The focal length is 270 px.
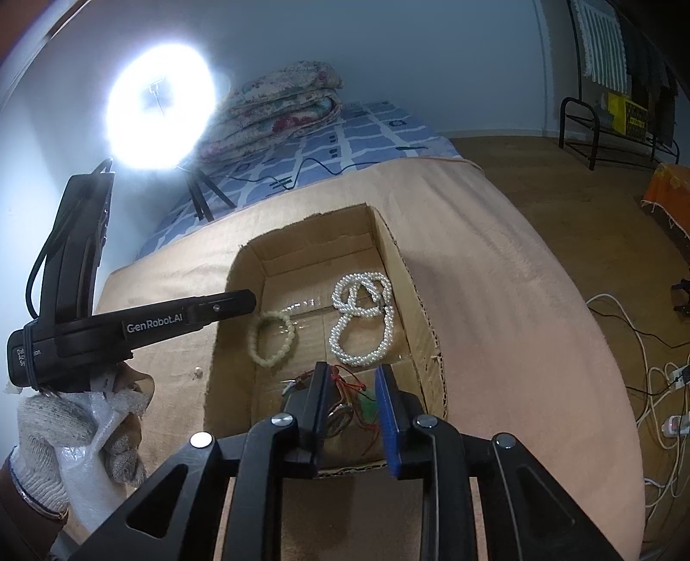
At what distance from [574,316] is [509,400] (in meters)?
0.124

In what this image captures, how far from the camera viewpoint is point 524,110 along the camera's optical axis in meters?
1.126

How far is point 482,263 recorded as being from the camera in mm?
275

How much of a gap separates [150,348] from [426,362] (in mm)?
406

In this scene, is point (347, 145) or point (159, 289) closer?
point (159, 289)

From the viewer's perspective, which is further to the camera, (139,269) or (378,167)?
(139,269)

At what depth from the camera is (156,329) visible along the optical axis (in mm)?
103

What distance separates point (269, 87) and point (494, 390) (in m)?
1.114

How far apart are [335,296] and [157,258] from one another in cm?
53.8

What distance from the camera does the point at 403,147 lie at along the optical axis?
1.896ft

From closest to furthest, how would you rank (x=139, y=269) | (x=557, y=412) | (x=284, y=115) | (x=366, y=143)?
(x=557, y=412) → (x=139, y=269) → (x=366, y=143) → (x=284, y=115)

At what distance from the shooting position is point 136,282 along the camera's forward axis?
0.503m

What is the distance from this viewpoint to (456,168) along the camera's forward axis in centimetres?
43.8

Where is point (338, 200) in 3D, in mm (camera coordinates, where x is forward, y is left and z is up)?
(440, 13, 173)

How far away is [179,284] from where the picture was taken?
42.5 cm

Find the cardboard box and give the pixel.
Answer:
(399,288)

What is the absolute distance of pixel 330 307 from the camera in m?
0.286

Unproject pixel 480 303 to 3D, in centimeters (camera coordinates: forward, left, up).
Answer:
(24.6, -13.6, -0.3)
